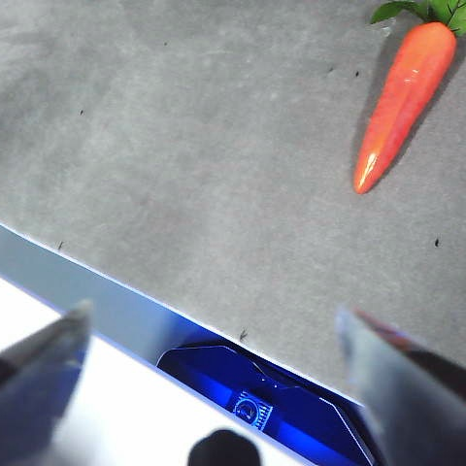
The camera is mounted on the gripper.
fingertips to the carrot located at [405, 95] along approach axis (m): 0.23
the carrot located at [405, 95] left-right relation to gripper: right
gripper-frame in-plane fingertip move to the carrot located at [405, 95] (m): right by 0.14 and up by 0.05
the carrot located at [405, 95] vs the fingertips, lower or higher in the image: higher
